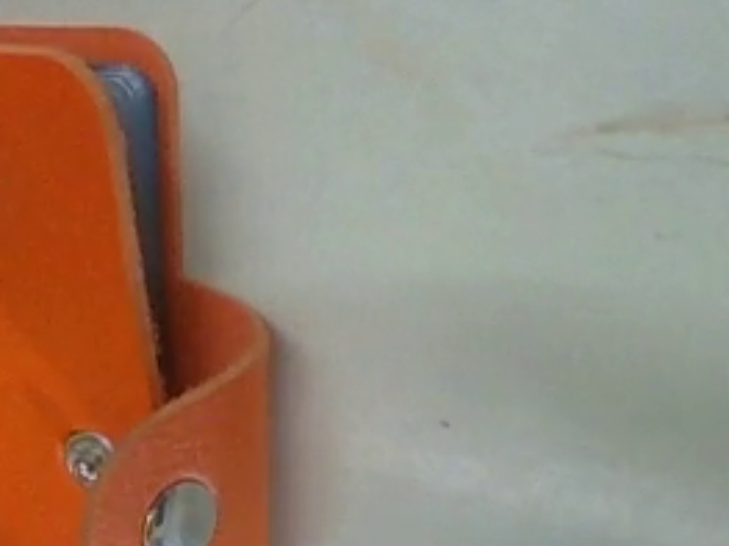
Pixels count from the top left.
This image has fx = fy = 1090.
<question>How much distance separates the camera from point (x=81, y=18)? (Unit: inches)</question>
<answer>Roughly 5.1 in.</answer>
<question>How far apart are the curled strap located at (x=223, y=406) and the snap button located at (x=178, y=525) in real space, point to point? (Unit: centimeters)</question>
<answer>Roughly 1.4 cm.</answer>
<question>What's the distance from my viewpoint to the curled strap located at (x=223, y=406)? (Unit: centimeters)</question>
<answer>About 11.7 cm.</answer>
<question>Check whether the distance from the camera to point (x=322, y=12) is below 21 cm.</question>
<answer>yes</answer>
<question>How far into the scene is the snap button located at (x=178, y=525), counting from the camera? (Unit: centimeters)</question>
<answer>It's roughly 11.6 cm from the lens.</answer>
